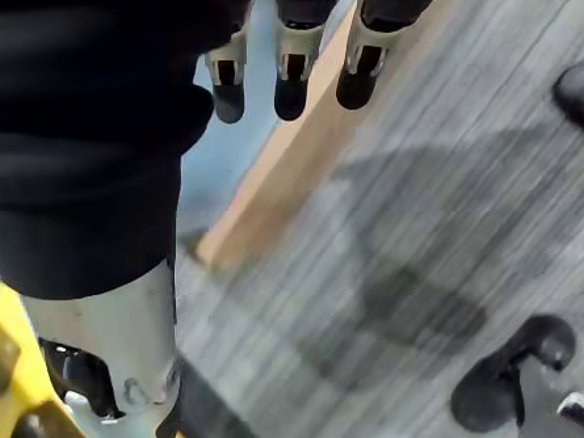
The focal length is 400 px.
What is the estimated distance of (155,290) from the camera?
0.300 ft

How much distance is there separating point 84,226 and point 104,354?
0.144ft

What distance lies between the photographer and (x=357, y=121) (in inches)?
24.28

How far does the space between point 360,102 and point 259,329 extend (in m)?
0.577

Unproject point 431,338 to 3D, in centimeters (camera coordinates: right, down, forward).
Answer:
(19.6, 17.0, 60.9)

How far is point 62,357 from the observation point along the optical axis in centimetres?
9.4

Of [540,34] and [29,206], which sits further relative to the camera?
[540,34]

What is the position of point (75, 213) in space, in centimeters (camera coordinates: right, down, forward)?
(-3.7, -0.1, 6.5)

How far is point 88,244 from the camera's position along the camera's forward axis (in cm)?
7.0

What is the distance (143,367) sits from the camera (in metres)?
0.105

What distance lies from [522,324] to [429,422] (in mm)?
192

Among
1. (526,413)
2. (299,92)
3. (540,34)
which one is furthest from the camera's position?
(540,34)

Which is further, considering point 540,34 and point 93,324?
point 540,34

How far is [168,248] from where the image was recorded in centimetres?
8.9

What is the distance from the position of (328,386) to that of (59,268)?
25.82 inches

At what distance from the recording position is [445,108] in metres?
0.579

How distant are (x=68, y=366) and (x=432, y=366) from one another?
1.966ft

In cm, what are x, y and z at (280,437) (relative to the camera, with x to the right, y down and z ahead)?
(-2.2, 37.3, 70.2)

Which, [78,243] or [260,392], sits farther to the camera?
[260,392]

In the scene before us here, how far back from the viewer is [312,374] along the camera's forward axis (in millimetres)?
674

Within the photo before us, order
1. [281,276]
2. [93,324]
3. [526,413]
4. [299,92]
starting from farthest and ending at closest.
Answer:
[281,276], [526,413], [299,92], [93,324]

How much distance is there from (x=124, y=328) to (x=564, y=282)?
59.8cm

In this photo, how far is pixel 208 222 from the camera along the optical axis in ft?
1.587
